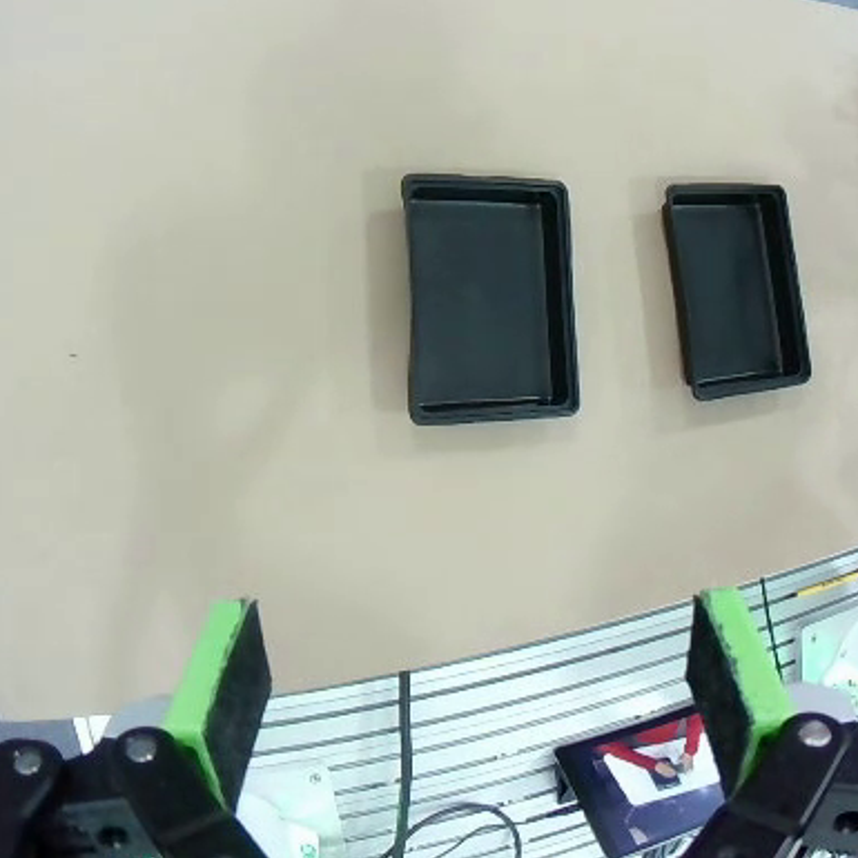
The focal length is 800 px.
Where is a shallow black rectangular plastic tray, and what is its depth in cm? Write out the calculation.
Location: (489, 241)
Edge pixels: (412, 300), (572, 294)
Size in the image = √((572 − 412)² + (300 − 294)²) = 160 px
Physical size ≈ 12.8 cm
Depth = focal length × physical size / size in the image = 800 × 12.8 / 160 = 64.0 cm
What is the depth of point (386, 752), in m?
0.742
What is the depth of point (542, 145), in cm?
66.4
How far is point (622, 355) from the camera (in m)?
0.683
